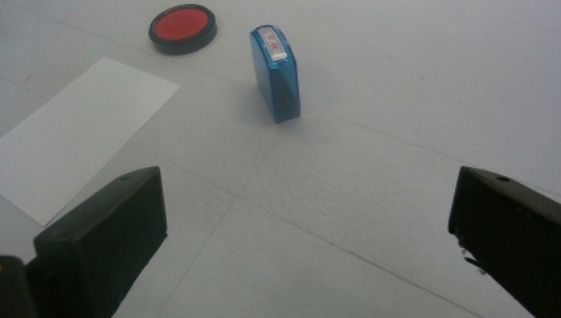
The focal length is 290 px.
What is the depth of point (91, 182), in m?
0.214
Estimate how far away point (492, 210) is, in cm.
7.5
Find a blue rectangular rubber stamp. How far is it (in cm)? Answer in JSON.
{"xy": [273, 56], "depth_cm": 18.7}
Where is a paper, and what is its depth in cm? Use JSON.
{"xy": [57, 149], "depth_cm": 23.4}
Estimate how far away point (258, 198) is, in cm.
19.5
